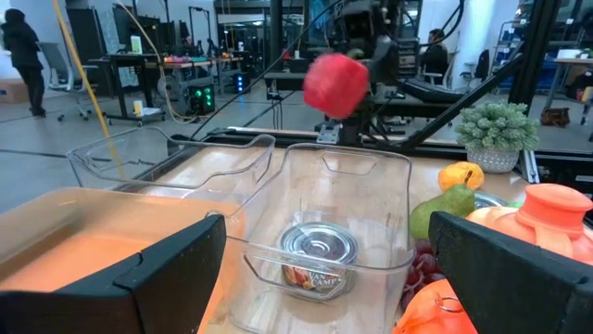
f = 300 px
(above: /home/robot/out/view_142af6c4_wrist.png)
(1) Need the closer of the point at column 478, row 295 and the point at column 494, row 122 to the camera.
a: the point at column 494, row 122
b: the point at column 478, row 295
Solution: b
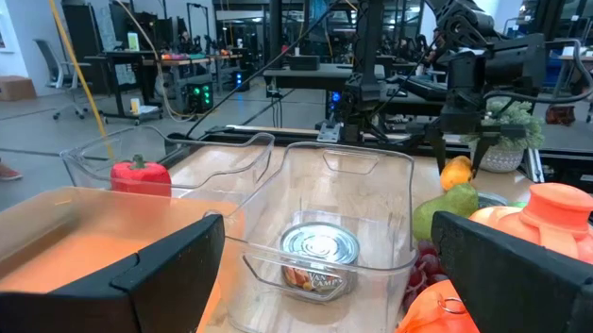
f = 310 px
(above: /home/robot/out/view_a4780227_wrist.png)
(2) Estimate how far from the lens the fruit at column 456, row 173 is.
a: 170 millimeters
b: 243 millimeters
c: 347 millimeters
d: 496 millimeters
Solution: d
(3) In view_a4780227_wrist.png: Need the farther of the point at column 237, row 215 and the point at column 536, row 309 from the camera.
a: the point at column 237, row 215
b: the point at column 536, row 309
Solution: a
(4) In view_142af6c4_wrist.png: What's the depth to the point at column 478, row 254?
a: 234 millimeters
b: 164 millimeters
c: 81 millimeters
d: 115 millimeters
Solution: c
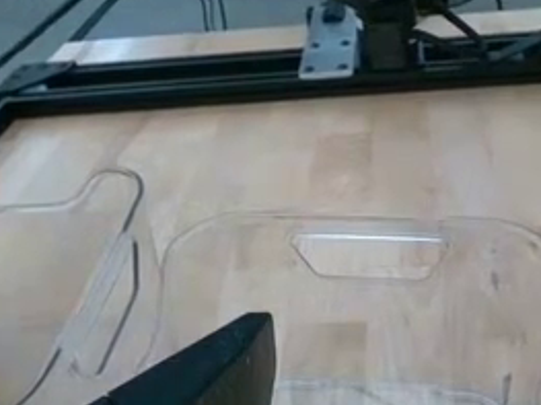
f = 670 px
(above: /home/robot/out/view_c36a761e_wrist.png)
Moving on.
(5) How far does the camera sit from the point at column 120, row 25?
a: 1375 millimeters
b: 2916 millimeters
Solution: b
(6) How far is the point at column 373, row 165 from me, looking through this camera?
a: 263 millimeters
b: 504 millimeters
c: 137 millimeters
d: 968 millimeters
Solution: b
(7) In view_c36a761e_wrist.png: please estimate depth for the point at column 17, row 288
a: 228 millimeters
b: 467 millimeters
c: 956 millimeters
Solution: b
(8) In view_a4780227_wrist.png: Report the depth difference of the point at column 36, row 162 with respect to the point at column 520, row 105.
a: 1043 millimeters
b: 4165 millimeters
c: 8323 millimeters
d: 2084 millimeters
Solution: d
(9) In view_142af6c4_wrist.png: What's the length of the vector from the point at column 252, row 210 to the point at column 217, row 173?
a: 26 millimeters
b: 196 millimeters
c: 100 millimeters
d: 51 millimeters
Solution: b
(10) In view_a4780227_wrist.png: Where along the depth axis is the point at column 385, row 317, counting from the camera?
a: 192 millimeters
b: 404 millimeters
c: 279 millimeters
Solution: c
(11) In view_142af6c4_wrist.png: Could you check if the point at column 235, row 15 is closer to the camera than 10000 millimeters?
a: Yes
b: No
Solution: a
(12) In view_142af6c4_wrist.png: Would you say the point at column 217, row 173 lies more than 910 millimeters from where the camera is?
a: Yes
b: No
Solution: b
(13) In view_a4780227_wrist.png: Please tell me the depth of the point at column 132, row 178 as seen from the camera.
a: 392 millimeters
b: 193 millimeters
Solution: a
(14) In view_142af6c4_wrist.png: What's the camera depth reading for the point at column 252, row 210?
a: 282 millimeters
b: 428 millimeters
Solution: b
